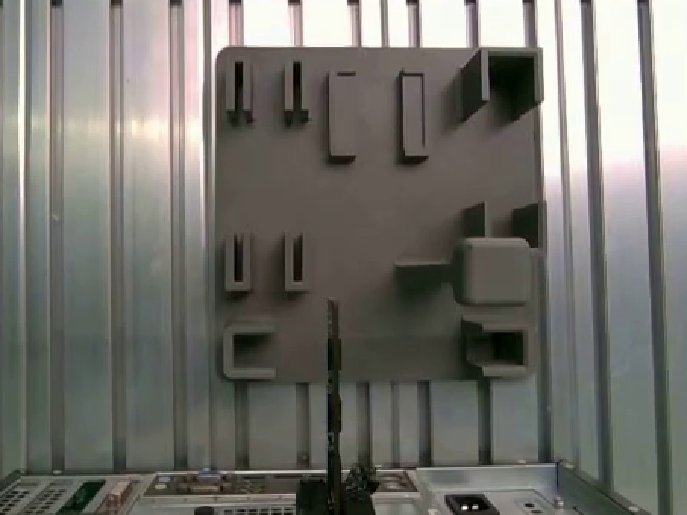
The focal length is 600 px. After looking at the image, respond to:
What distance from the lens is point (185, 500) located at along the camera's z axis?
31.9 centimetres

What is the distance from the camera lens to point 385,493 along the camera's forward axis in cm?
33.9

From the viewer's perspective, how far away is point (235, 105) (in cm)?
36.4

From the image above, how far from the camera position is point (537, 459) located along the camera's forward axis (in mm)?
400

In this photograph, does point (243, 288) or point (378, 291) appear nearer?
point (243, 288)

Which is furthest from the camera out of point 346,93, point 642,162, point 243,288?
point 642,162

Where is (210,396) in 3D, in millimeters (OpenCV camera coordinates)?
(-86, 89, 379)

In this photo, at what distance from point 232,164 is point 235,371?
0.131 m

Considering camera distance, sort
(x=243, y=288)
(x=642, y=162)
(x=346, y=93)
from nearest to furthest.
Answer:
(x=243, y=288) < (x=346, y=93) < (x=642, y=162)

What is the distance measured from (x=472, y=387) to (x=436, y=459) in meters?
0.052

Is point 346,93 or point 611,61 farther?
point 611,61

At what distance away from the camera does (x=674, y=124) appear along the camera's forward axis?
16.53 inches

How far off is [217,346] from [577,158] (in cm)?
26.7

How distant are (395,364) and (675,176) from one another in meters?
0.227

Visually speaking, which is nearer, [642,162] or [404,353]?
[404,353]

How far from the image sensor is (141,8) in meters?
0.384

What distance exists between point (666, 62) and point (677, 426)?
0.243 meters

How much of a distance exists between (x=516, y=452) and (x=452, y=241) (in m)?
0.143

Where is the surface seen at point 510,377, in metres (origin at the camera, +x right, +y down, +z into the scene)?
(0.108, 0.079, 0.401)

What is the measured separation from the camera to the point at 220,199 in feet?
1.241

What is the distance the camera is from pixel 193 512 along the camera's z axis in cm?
30.5

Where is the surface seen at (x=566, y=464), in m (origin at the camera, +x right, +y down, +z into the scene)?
(0.139, 0.130, 0.388)

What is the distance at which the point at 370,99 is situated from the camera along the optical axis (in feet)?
1.281
